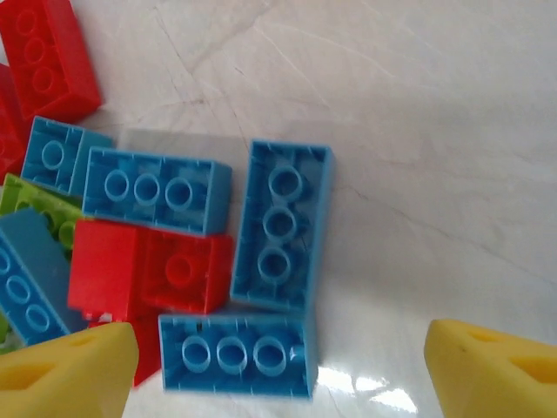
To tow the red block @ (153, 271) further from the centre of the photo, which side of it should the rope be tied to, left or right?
Left.

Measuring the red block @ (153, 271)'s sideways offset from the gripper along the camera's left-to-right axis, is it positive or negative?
Negative.

